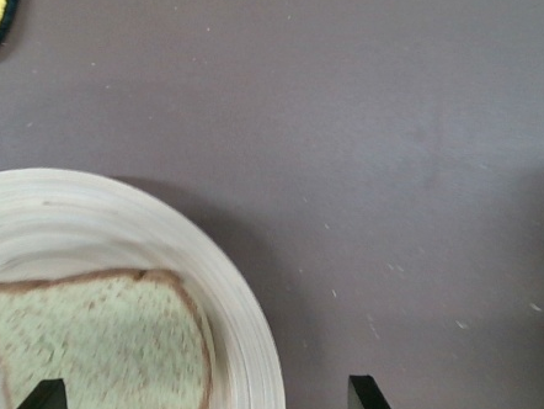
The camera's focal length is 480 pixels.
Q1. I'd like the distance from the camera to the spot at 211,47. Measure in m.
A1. 0.321 m

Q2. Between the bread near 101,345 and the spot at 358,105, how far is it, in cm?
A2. 22.7 cm

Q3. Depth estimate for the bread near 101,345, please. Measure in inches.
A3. 11.6 in

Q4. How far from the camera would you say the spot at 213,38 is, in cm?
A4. 32.1 cm

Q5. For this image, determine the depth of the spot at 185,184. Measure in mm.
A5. 324 mm

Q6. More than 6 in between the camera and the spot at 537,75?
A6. Yes

